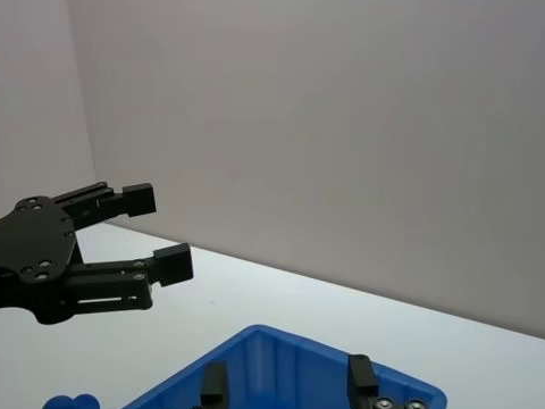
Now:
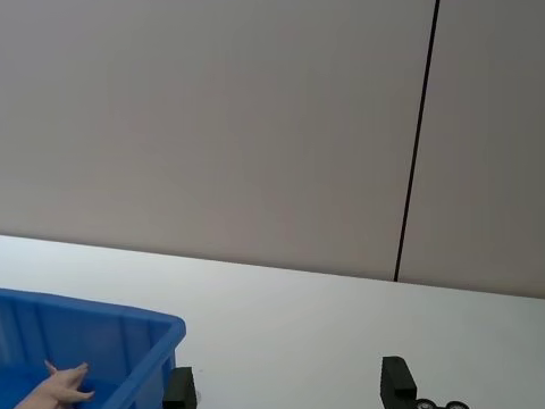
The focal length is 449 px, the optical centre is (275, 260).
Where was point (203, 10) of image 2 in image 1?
[474, 59]
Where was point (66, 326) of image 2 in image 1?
[320, 373]
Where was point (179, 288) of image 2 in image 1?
[413, 340]
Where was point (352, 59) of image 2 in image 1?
out of view
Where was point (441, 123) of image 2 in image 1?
out of view
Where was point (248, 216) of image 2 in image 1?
[494, 272]
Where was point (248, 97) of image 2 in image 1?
[514, 146]
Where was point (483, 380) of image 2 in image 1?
out of view
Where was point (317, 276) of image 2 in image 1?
out of view
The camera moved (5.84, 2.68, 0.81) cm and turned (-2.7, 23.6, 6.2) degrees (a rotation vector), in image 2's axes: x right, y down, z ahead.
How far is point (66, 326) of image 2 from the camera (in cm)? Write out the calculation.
Match in image 1: (320, 373)
Lens distortion: small
With the camera's turn undone = (320, 373) rotated by (2.7, -23.6, -6.2) degrees = (143, 359)
Parallax in x = 143 - 66 = 77 px
Pixels from centre = 143 - 275 = -132 px
Depth = (focal length · move right - pixels from centre · move ahead) / parallax = (449 · 5.84 - (-132) · 0.81) / 77 = (2622.16 - (-106.92)) / 77 = 2729.08 / 77 = 35.4 cm
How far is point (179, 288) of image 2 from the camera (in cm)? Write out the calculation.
Match in image 1: (413, 340)
Lens distortion: small
With the camera's turn undone = (413, 340) rotated by (2.7, -23.6, -6.2) degrees = (230, 310)
Parallax in x = 230 - 179 = 51 px
Pixels from centre = 230 - 275 = -45 px
Depth = (focal length · move right - pixels from centre · move ahead) / parallax = (449 · 5.84 - (-45) · 0.81) / 51 = (2622.16 - (-36.45)) / 51 = 2658.61 / 51 = 52.1 cm
